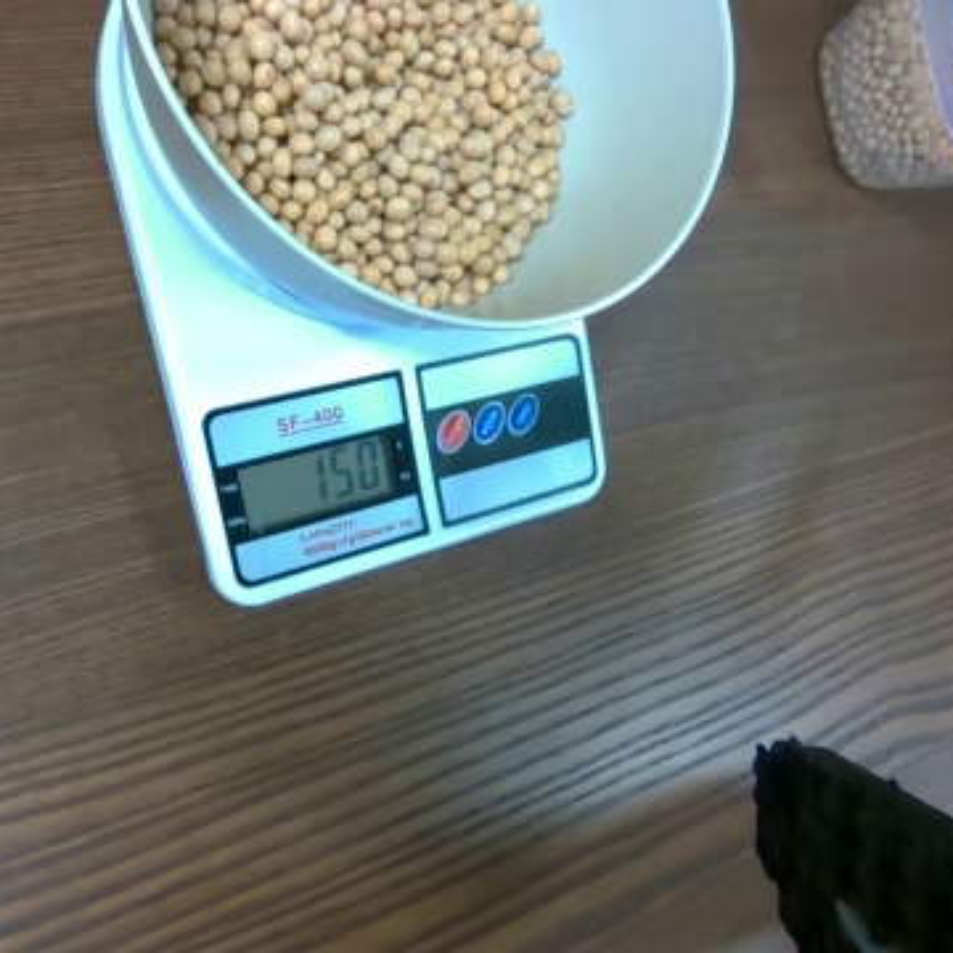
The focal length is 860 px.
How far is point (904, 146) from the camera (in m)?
0.366
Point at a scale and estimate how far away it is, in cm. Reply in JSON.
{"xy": [387, 438], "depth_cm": 28.0}
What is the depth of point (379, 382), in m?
0.278
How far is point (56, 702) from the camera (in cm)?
25.4
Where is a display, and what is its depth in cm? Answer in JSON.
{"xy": [311, 485], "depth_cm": 27.0}
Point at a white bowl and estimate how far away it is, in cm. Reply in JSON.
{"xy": [647, 48], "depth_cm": 25.6}
